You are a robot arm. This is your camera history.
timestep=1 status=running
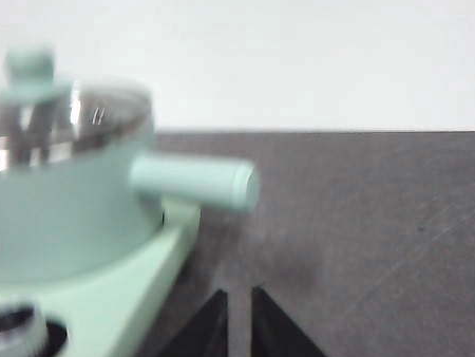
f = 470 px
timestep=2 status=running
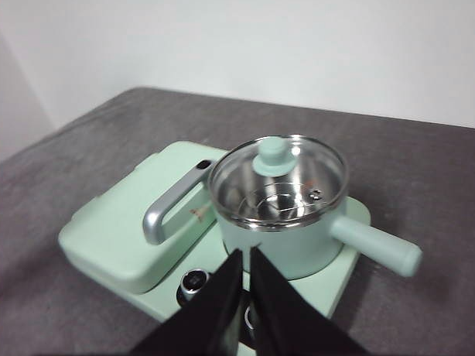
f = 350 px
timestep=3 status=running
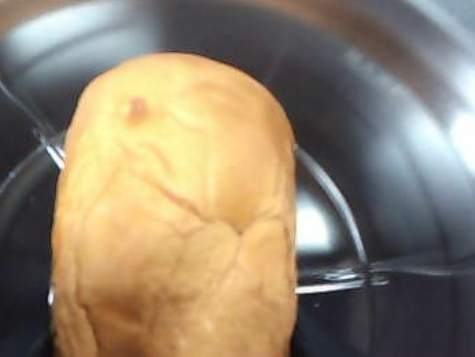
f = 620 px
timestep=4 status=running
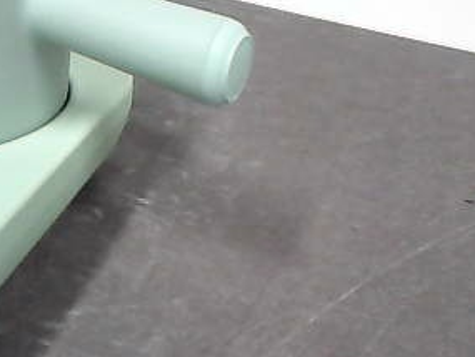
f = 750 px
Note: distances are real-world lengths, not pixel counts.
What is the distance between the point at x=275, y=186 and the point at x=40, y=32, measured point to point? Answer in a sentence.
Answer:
The distance from the point at x=275, y=186 to the point at x=40, y=32 is 17.8 cm.
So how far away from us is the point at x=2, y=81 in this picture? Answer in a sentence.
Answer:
Looking through the camera, the point at x=2, y=81 is about 29.5 cm away.
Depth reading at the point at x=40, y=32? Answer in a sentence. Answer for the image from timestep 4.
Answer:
Seen from the camera, the point at x=40, y=32 lies at a depth of 29.3 cm.
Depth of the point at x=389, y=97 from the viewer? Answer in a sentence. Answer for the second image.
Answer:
The camera is separated from the point at x=389, y=97 by 70.4 cm.
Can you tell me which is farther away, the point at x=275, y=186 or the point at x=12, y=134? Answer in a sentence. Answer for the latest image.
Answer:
Seen from the camera, of the point at x=275, y=186 and the point at x=12, y=134 the further one is the point at x=275, y=186.
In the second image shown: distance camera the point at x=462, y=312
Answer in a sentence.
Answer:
The camera is separated from the point at x=462, y=312 by 38.4 cm.
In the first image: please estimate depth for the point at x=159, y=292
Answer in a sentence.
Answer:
Seen from the camera, the point at x=159, y=292 lies at a depth of 31.9 cm.
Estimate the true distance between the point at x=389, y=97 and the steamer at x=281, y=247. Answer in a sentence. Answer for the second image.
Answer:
The vector from the point at x=389, y=97 to the steamer at x=281, y=247 has a length of 49.8 cm.
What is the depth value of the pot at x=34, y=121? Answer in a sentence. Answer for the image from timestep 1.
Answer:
The range from the camera to the pot at x=34, y=121 is 32.8 cm.
